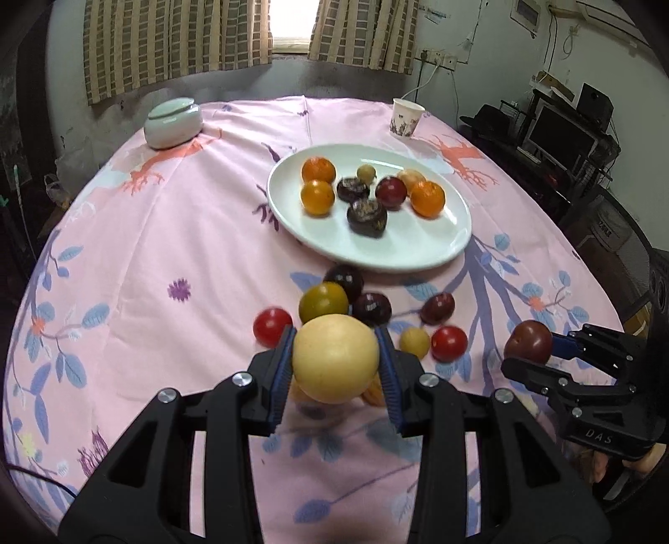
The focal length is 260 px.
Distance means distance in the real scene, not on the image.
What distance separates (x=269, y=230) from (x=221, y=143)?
0.919ft

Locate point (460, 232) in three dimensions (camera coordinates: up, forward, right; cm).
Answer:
(3.9, 27.7, 15.0)

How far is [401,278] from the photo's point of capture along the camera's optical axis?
25.4 centimetres

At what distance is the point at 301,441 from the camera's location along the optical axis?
147mm

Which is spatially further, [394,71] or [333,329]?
[394,71]

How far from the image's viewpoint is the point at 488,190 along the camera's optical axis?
399 mm

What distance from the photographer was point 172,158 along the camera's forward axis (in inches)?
14.87

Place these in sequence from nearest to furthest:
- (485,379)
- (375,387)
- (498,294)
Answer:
(375,387) → (485,379) → (498,294)

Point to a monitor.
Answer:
(560, 133)

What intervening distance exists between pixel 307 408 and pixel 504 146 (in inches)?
51.40

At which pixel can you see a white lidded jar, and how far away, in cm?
(173,122), 37.8 cm

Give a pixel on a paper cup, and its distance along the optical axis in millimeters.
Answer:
(407, 118), 465 millimeters

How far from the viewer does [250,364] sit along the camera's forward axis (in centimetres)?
8.9

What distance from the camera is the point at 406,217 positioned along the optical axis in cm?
31.2

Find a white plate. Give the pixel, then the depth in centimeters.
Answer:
(418, 246), 28.0 centimeters

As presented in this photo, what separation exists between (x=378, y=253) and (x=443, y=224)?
11.2cm

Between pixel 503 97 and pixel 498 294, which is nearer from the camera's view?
pixel 498 294

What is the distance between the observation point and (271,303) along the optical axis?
22.0cm

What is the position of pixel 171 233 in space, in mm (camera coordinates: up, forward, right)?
(38, 257, -192)

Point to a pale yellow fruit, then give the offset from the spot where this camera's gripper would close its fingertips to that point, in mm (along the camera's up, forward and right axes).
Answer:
[335,357], offset (0, -38, 1)

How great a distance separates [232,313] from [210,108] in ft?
2.122

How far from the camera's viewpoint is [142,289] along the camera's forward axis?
0.669 ft
